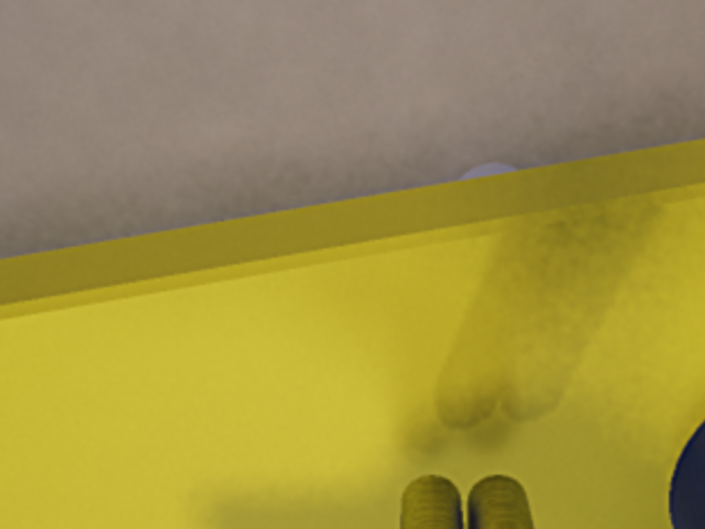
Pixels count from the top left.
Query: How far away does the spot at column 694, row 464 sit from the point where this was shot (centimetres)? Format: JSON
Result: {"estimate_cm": 17.3}
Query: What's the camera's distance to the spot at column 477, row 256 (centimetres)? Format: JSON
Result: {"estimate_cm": 16.2}
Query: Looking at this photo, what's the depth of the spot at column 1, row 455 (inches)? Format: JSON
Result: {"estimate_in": 6.9}
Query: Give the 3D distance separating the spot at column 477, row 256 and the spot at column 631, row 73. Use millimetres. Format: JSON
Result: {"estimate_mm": 772}
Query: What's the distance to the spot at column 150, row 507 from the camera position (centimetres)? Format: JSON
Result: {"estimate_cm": 18.2}
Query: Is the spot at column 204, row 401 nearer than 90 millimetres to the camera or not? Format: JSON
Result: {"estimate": false}
